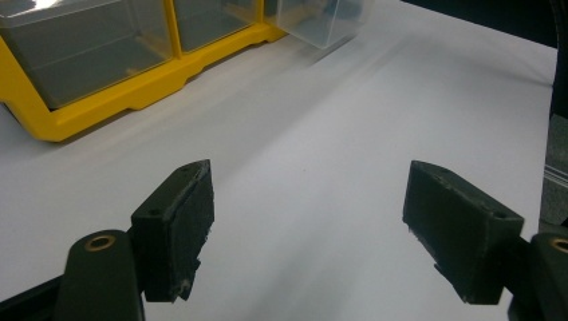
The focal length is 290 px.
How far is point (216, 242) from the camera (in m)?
0.192
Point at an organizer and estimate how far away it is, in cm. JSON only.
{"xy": [133, 86], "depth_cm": 25.4}
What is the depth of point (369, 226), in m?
0.211
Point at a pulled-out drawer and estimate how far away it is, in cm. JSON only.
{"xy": [322, 20], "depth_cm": 32.4}
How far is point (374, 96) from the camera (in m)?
0.319
